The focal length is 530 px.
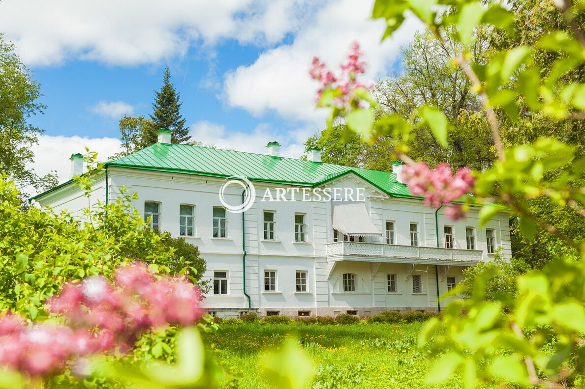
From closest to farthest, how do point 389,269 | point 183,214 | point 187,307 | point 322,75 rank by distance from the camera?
point 322,75 < point 187,307 < point 183,214 < point 389,269

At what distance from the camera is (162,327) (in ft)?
10.7

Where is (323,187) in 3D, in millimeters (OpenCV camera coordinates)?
(1708, -372, 29953)

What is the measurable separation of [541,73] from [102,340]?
12.9 metres

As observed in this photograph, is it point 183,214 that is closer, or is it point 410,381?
point 410,381

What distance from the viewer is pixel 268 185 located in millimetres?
28312

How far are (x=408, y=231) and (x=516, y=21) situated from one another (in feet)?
66.8

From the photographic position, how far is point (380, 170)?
42125mm

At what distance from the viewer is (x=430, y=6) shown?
4.23 ft

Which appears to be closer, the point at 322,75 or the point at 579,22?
the point at 322,75

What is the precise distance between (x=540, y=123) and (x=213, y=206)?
641 inches

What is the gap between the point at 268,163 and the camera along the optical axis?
100ft

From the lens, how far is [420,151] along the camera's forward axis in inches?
1516

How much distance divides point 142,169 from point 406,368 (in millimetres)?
17319

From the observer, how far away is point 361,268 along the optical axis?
101ft

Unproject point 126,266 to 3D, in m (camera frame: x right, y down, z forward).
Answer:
(-1.32, 0.57, 4.25)

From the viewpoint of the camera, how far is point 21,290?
4.42 meters

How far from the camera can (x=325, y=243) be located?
98.2 ft

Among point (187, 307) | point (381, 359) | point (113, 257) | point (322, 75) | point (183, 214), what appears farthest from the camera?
point (183, 214)

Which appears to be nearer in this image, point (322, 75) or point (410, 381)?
point (322, 75)

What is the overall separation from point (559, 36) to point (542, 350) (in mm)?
8194

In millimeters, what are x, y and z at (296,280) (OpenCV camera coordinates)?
(239, 4628, 28828)

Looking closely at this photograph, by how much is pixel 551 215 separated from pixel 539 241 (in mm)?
12035
